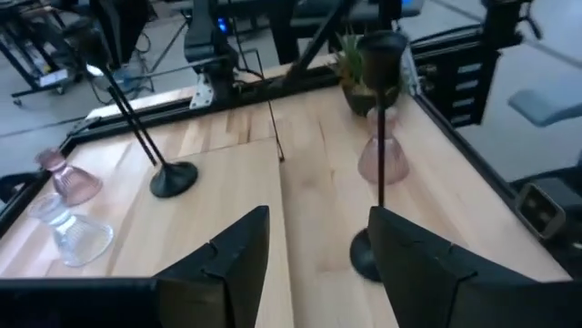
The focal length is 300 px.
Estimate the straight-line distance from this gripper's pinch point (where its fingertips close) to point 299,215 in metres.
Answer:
0.288

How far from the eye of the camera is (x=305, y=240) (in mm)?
362

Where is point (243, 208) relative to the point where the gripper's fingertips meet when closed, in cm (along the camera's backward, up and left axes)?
(-25.0, -3.2, 7.2)

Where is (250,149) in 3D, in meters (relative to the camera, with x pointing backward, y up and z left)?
(-0.450, 0.025, 0.066)

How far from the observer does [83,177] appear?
511 millimetres

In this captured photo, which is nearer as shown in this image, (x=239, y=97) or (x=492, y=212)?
(x=492, y=212)

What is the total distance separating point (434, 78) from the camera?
653 mm

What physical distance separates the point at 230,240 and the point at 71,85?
4.882 metres

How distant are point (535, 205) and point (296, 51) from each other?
79.2 cm

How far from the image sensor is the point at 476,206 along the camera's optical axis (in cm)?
35.3

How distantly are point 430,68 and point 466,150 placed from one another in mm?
292

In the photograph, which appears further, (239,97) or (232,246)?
(239,97)

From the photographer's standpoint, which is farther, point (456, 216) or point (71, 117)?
point (71, 117)

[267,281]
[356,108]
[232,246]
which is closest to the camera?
[232,246]

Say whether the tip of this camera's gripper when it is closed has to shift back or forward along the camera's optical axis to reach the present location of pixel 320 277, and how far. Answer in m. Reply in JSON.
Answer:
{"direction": "forward", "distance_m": 0.213}

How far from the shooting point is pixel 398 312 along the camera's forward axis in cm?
8.3

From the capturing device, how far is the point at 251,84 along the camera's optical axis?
2.232 ft

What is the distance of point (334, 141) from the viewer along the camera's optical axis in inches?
19.65

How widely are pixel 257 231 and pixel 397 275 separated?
0.137 ft

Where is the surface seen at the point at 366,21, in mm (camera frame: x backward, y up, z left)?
(-701, 346, -173)

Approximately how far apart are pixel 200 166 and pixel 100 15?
24.0 cm

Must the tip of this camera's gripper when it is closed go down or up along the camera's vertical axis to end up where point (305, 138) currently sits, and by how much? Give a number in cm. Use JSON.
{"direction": "up", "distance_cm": 6.9}

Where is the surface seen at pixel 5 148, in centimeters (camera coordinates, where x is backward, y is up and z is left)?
(-277.9, 16.2, 275.9)

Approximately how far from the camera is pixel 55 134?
2817mm

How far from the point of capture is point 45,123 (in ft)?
10.012

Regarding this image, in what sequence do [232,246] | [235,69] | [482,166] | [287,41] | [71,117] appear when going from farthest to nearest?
[71,117] > [287,41] > [235,69] > [482,166] > [232,246]

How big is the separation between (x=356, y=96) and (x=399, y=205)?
8.18 inches
